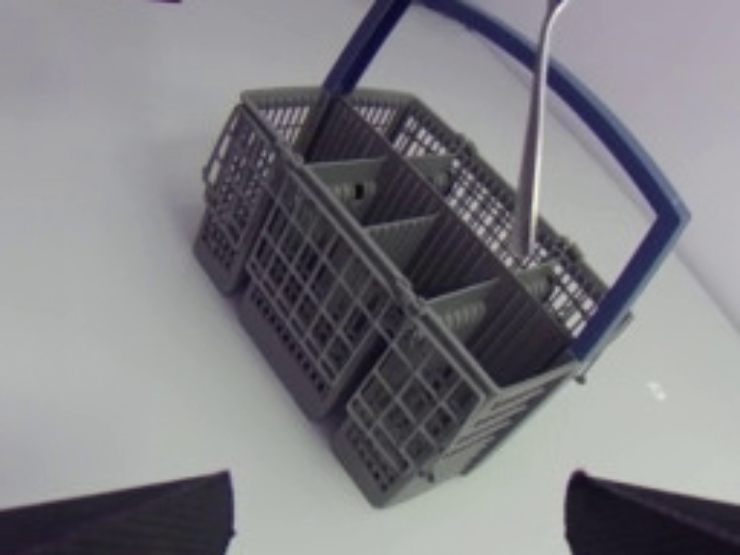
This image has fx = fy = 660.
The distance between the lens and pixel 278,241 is 0.347 metres.
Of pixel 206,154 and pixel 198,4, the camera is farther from pixel 198,4.
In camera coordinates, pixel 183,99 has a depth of 0.551 metres.
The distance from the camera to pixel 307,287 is 0.336 metres.
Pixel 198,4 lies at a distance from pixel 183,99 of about 0.236 metres.
